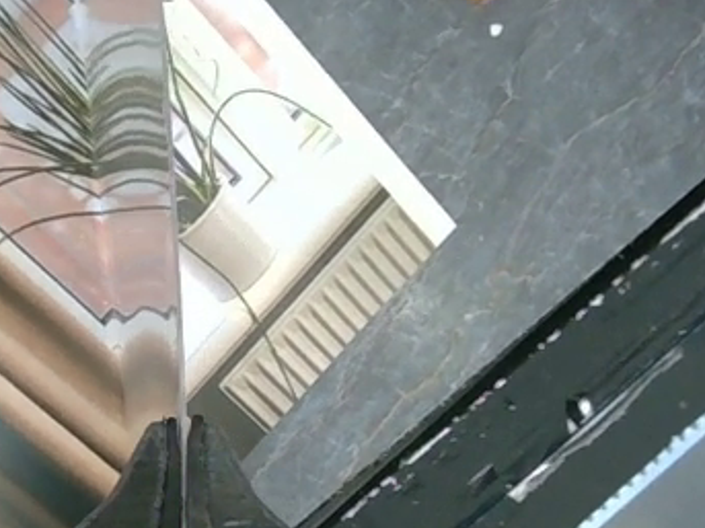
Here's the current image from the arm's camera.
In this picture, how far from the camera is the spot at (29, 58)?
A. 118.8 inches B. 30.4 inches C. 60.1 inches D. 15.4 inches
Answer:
D
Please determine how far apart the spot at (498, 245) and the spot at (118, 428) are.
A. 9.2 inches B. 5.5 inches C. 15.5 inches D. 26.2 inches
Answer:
A
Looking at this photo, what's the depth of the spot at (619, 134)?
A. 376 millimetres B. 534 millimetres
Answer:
B
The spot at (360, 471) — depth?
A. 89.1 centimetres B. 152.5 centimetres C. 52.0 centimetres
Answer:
C
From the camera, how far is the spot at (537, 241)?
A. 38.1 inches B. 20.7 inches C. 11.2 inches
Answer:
B
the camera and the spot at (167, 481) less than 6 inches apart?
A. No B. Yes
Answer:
B
